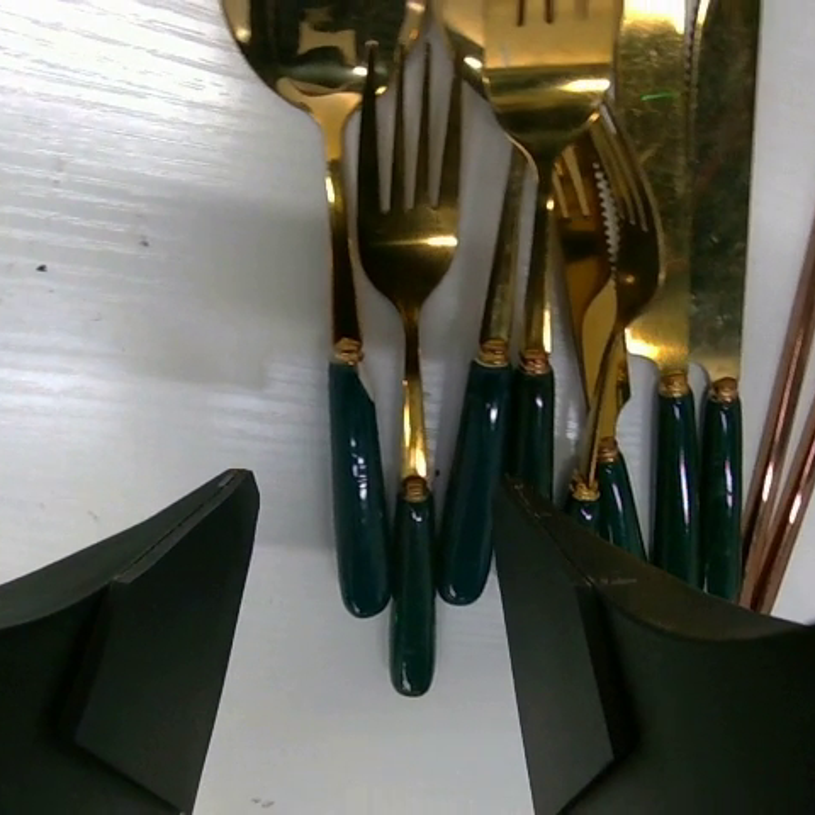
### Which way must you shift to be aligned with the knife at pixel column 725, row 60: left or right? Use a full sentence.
Horizontally, the knife at pixel column 725, row 60 is offset from the gripper to the right.

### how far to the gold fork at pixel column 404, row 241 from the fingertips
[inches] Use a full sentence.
Right now, the gold fork at pixel column 404, row 241 is 2.2 inches from the gripper tips.

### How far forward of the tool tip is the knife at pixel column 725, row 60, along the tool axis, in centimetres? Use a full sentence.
The remaining forward travel before the fingers are even with the knife at pixel column 725, row 60 is 7.1 centimetres.

